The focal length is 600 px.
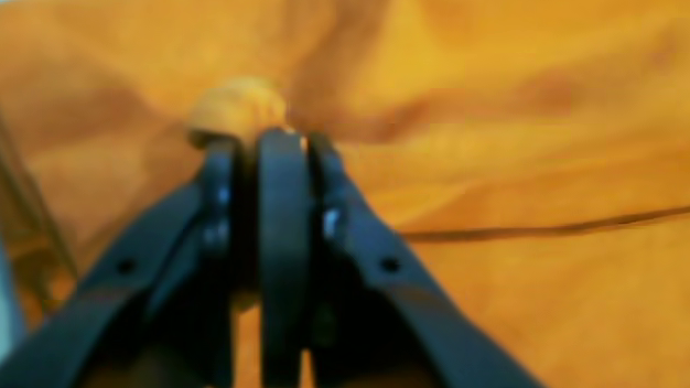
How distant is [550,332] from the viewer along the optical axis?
0.656 ft

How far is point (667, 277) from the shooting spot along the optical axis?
211mm

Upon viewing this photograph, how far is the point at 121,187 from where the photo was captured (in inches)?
5.71

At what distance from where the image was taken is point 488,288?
188 mm

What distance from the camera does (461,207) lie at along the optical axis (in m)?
0.18

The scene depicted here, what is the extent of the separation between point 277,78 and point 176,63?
26 mm

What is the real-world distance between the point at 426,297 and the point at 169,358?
0.125ft

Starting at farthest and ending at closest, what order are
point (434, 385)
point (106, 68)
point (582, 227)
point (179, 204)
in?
point (582, 227), point (106, 68), point (179, 204), point (434, 385)

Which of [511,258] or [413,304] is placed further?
[511,258]

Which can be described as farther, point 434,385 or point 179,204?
point 179,204

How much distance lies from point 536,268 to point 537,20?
74mm

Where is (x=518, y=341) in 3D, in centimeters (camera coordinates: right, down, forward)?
(5.3, 4.6, 19.5)

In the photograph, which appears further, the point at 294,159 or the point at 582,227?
the point at 582,227

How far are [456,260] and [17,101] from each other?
13.0 cm

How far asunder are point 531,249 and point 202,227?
130mm

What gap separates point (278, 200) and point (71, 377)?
0.149 feet

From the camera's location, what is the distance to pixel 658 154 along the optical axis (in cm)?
20.0

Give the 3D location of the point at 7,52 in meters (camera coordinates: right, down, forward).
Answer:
(-0.087, -0.037, 0.145)

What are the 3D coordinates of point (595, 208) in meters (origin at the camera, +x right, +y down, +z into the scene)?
(0.077, 0.005, 0.199)

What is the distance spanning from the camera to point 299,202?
0.10 meters

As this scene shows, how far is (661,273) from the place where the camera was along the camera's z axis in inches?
8.27

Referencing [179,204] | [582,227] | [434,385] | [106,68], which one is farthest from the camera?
[582,227]

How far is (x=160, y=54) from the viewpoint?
0.483 ft
